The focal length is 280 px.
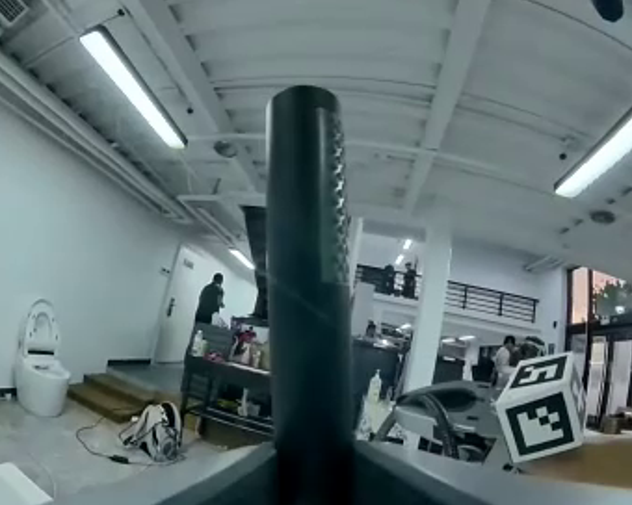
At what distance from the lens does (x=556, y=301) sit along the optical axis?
5951mm

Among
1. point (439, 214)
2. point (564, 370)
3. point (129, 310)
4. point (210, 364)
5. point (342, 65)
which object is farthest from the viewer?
point (129, 310)

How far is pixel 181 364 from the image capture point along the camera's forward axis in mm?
4280

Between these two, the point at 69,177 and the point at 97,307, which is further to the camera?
the point at 97,307

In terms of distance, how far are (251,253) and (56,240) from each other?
7.871 ft

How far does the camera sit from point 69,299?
2.312 metres

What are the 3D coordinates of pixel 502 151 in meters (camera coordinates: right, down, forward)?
(1.408, -0.821, 1.932)

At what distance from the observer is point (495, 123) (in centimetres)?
173.7

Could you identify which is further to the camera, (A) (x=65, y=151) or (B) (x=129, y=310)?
(B) (x=129, y=310)

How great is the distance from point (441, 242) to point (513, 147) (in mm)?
1122

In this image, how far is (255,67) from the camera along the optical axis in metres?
1.761

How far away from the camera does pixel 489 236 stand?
2748mm

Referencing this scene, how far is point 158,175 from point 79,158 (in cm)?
103.3

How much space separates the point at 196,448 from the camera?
1925 mm

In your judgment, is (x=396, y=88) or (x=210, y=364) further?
(x=210, y=364)

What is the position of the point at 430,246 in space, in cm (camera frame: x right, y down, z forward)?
(113.1, -8.7, 270.6)

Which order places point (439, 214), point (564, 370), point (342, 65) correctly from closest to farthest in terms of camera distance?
point (564, 370) → point (342, 65) → point (439, 214)

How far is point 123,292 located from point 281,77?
9.928 feet

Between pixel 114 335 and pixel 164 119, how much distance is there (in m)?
2.669

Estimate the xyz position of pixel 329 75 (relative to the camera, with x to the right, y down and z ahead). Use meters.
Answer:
(0.092, -1.158, 1.736)

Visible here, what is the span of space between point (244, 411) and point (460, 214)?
289.3cm

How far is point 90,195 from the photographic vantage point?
2531 millimetres

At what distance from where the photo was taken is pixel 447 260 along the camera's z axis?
2.636m
